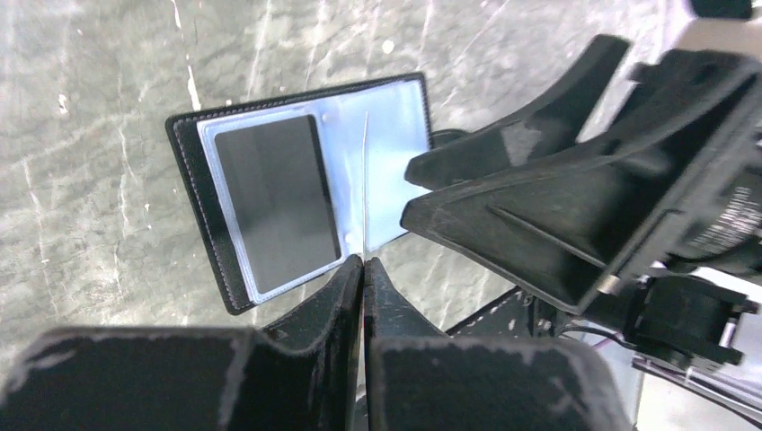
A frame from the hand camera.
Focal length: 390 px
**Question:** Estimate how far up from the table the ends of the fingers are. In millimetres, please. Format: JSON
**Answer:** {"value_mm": 83}

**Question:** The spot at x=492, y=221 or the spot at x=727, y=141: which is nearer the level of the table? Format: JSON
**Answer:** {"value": "spot at x=492, y=221"}

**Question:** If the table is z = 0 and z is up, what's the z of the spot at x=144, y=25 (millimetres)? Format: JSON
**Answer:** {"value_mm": 0}

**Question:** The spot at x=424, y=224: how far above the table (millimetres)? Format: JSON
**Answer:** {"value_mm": 87}

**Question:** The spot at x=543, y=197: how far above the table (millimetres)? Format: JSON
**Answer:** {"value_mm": 121}

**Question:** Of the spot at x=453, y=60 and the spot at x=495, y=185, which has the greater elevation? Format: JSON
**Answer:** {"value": "spot at x=495, y=185"}

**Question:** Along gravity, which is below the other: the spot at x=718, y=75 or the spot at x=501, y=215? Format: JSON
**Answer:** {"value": "spot at x=501, y=215"}

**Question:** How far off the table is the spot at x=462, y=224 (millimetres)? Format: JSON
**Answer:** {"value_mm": 98}

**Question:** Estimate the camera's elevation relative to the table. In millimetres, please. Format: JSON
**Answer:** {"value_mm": 198}

